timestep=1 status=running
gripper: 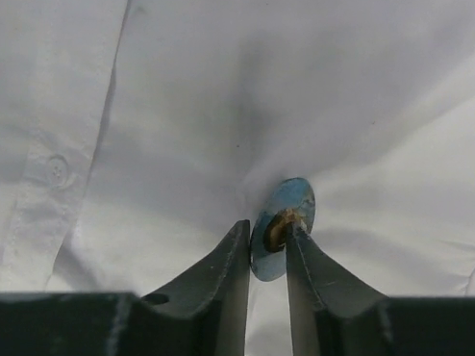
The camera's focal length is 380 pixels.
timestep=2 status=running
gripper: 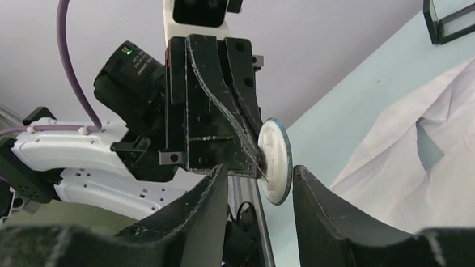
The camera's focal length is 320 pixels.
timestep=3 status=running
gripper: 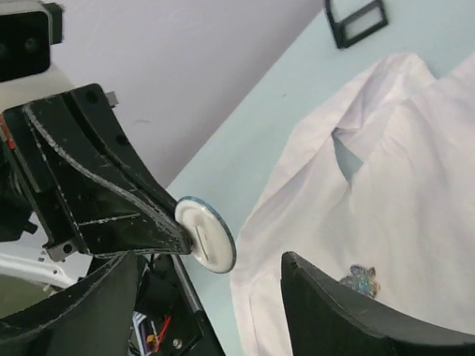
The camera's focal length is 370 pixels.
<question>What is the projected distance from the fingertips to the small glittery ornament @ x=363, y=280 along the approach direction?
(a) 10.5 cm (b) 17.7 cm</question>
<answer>(a)</answer>
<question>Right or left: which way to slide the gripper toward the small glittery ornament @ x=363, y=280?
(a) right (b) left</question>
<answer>(a)</answer>
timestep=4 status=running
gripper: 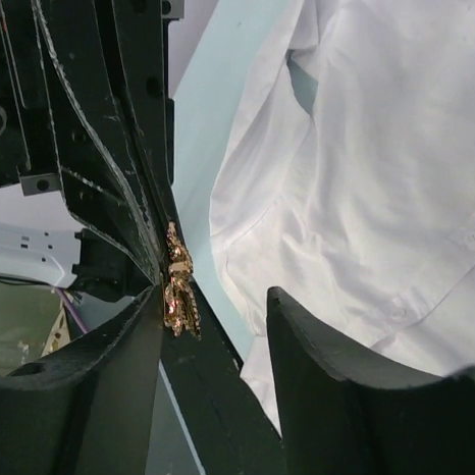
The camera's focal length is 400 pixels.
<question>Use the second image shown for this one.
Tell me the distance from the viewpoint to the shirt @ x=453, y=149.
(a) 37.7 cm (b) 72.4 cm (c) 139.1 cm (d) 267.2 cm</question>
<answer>(a)</answer>
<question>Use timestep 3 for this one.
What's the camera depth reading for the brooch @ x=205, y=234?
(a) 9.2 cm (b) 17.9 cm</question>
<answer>(b)</answer>
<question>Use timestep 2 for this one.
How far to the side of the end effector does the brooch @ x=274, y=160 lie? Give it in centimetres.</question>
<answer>Right 0.7 cm</answer>
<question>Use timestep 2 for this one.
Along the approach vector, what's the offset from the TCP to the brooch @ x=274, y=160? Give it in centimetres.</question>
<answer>0.6 cm</answer>
